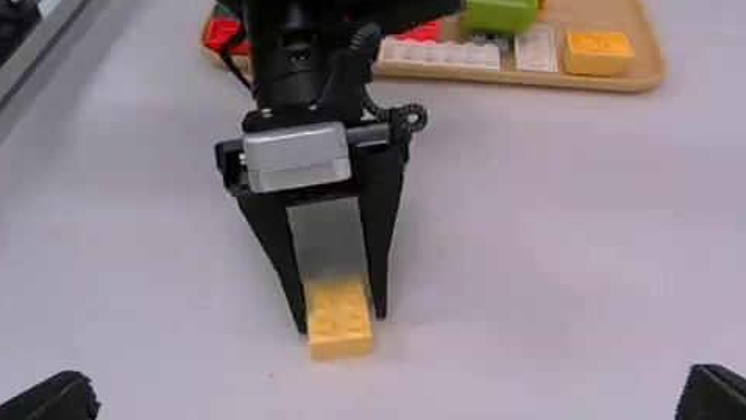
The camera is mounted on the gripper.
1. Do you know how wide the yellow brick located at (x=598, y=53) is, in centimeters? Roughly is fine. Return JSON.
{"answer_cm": 5}
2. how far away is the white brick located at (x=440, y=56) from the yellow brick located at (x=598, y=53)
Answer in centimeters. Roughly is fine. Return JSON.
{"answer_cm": 12}
